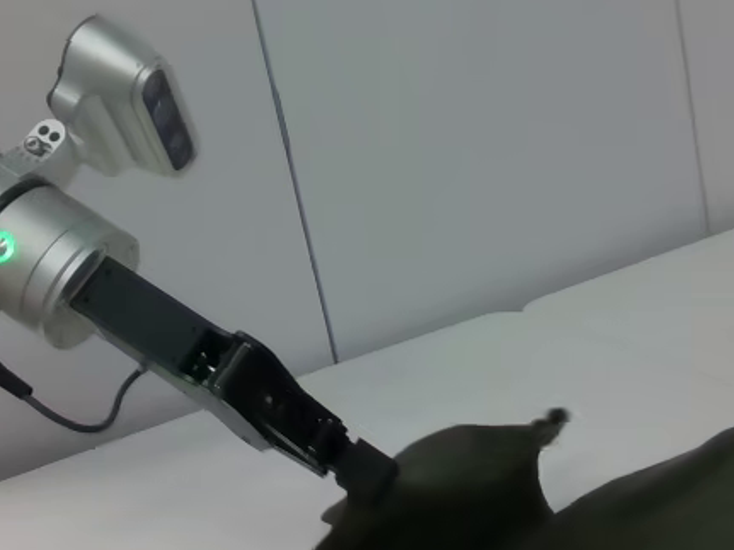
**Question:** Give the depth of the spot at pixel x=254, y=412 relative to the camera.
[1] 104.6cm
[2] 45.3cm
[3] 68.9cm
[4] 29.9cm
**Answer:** 2

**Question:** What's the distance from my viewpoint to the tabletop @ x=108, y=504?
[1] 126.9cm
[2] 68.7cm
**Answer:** 2

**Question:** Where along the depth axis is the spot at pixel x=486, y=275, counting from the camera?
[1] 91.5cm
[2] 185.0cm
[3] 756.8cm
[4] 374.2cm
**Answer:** 1

